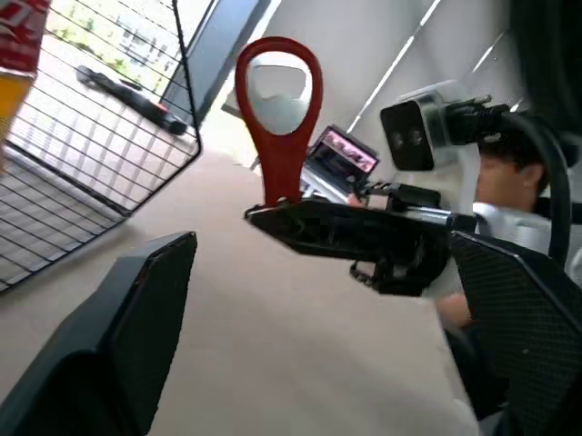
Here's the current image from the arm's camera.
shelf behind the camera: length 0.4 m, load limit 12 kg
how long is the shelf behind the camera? 0.4 m
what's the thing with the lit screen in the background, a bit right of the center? a laptop
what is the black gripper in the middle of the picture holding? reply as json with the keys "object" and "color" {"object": "bottle opener", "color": "red"}
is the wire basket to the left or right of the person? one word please left
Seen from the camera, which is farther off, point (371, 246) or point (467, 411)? Point (467, 411) is the farther one.
